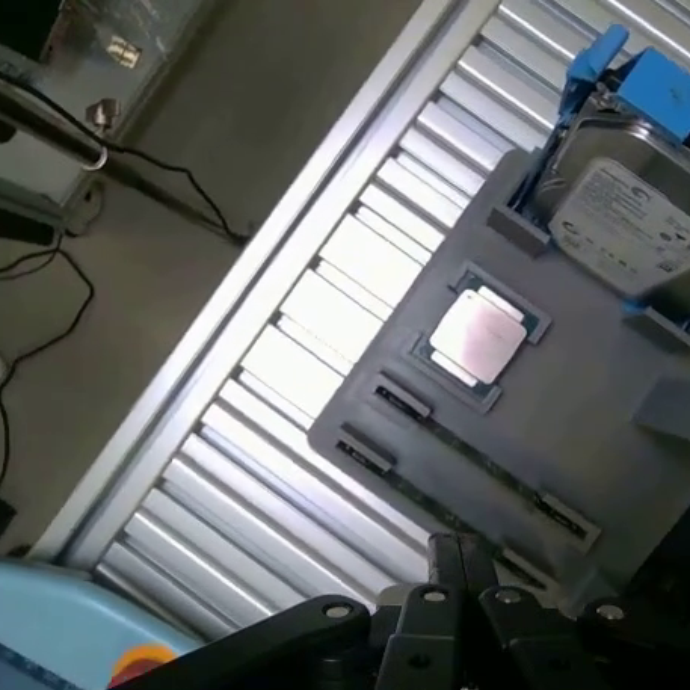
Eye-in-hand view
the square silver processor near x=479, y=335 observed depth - 322 millimeters
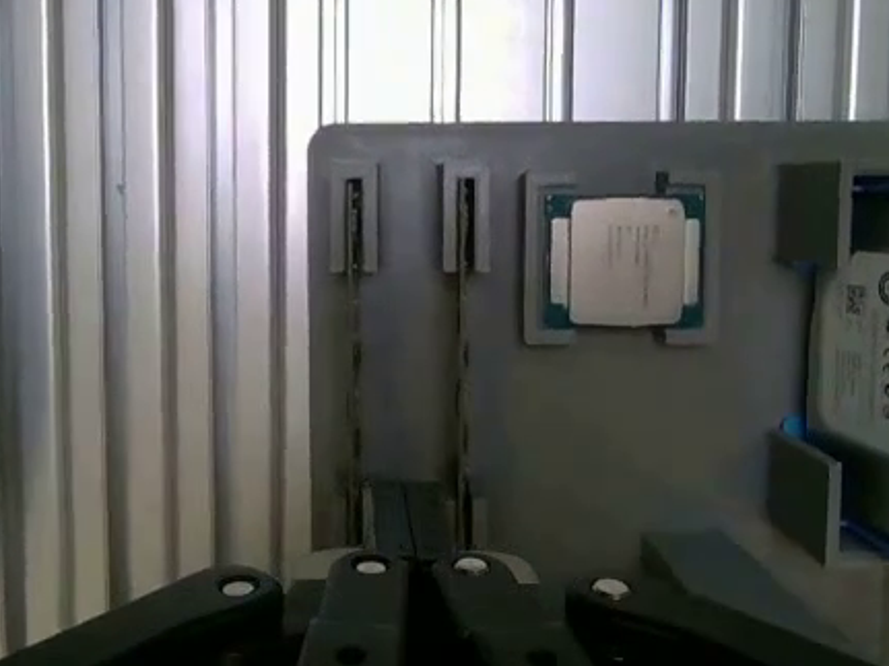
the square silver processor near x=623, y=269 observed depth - 268 millimeters
